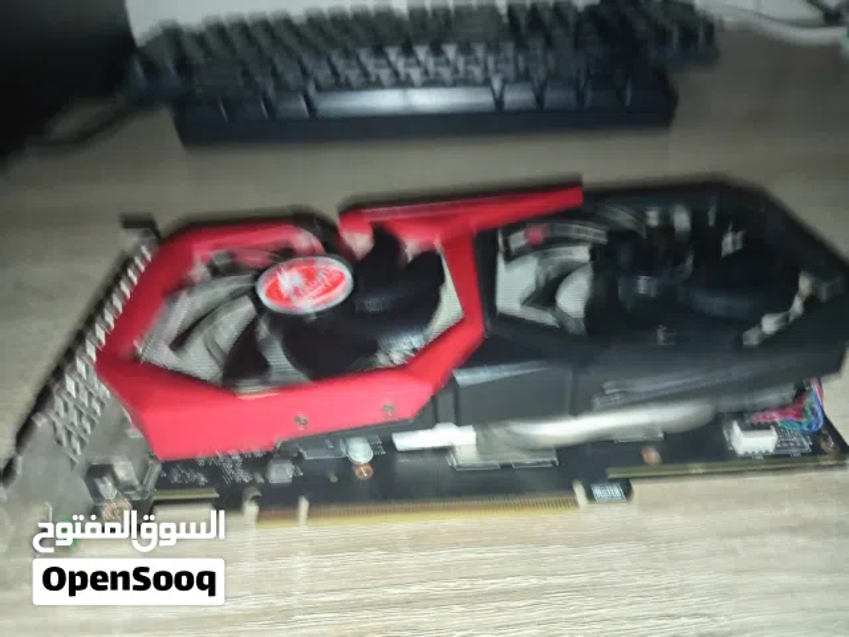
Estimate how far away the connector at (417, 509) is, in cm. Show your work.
Opposite edges: (259, 511), (577, 508)
Real span ≈ 8.6 cm
Span in the image = sqrt((577 - 259)^2 + (511 - 508)^2) = 318 px
Focal length ≈ 660 px
Distance = focal length * real span / span in the image = 660 * 8.6 / 318 = 17.8 cm
